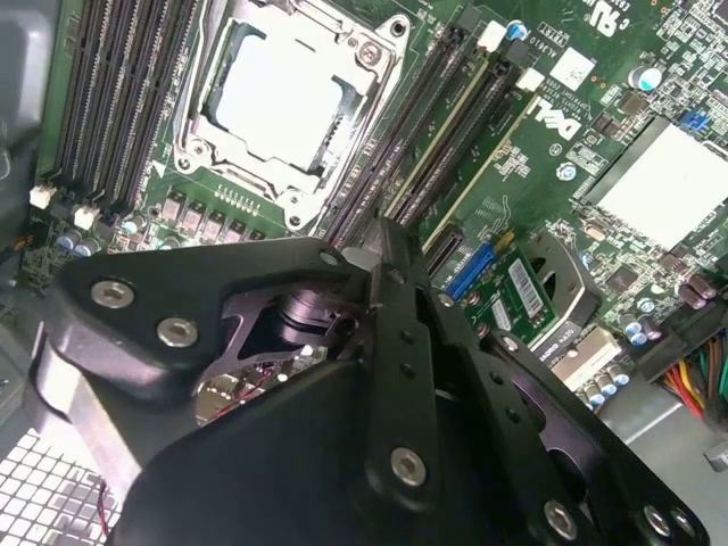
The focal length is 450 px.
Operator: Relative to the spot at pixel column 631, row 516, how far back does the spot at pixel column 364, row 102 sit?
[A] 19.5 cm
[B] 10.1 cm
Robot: B
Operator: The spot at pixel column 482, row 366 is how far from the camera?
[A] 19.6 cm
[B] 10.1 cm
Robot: B
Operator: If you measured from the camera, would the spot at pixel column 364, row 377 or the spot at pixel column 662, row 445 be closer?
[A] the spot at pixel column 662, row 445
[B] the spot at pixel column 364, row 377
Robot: B
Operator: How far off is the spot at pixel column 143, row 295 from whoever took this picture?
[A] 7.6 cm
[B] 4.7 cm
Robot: A
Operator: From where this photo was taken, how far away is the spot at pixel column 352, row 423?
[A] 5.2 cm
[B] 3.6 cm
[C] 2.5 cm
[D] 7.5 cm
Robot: D
